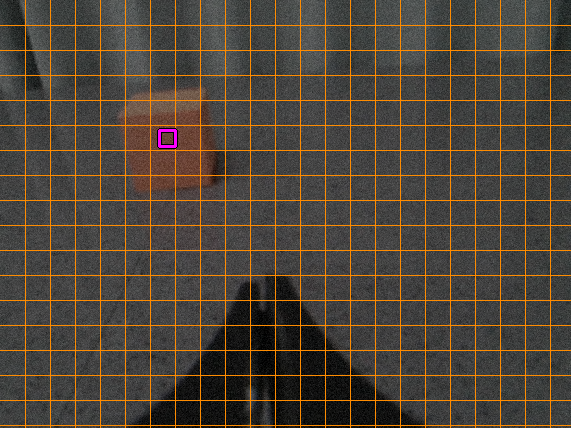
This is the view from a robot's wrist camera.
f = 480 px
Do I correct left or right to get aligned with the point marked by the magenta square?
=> left
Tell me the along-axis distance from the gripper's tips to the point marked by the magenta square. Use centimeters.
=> approximately 24.8 cm
